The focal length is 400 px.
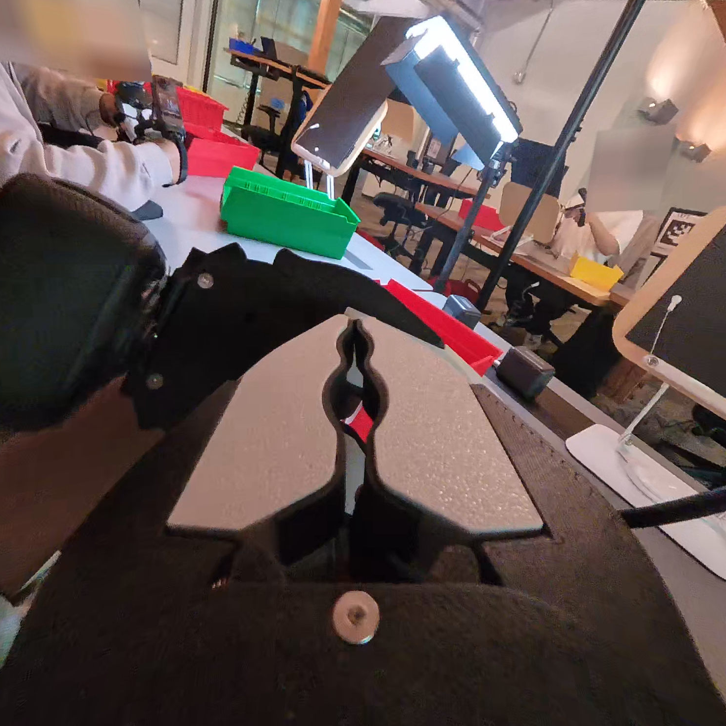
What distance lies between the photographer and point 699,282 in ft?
1.692

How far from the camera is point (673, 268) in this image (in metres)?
0.538

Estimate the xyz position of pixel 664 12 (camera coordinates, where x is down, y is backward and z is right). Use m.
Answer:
(-3.449, -3.758, 2.943)

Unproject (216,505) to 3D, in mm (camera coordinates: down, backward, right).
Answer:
(24, -68, -25)

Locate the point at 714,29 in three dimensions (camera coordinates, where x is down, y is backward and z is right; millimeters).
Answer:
(-3504, -4038, 3670)

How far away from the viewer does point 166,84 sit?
27.06 inches

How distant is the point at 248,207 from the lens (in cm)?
79.8

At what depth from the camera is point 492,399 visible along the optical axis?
0.094 m

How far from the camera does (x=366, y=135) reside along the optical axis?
103.5cm

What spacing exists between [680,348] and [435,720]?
0.624 metres

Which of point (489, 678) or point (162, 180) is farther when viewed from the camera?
point (162, 180)

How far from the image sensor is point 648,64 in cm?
390.1

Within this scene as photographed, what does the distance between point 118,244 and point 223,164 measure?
1.327 meters

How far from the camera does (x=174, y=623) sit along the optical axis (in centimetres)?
5.0

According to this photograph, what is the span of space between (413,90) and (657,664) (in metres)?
1.078

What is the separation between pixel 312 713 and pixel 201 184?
1.269 metres

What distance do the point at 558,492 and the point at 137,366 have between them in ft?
0.425

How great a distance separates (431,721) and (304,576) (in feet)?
0.887

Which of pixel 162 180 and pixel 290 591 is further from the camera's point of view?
pixel 162 180

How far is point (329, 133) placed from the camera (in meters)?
1.124

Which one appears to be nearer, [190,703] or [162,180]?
[190,703]
